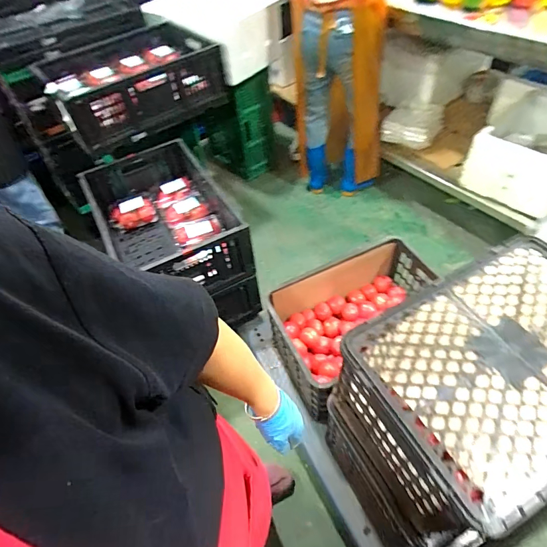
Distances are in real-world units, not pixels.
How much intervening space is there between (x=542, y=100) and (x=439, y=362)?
5.248 feet

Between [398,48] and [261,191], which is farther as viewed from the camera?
[261,191]

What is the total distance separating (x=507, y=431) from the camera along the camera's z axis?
22.01 inches

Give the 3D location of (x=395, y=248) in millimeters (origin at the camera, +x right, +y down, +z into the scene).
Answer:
(387, -79, 1192)

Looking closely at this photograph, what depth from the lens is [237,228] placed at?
1.096m

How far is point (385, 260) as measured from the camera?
1.222 m

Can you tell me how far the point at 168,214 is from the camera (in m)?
1.399

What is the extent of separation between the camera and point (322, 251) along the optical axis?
1.759 m

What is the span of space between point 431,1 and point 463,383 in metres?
1.548

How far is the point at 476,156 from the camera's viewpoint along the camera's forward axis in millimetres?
1530

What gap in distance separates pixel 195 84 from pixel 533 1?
1.286 m

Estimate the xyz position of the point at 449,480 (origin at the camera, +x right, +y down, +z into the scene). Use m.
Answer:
(0.244, 0.286, 0.521)

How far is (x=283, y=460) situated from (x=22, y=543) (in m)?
1.111

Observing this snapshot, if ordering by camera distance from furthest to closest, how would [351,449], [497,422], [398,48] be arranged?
[398,48] → [351,449] → [497,422]

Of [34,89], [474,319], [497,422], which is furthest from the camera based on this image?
[34,89]

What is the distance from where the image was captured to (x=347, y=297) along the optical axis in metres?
1.263

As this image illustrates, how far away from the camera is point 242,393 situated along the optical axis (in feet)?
1.546

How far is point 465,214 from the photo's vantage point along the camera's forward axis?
1894mm

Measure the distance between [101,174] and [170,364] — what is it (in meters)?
1.352

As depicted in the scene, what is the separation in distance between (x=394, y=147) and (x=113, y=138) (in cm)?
128.3

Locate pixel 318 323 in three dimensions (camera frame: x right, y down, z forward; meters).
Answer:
(0.142, 0.159, 1.198)

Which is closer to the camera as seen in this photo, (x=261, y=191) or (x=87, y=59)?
(x=87, y=59)

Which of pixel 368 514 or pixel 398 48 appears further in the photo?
pixel 398 48
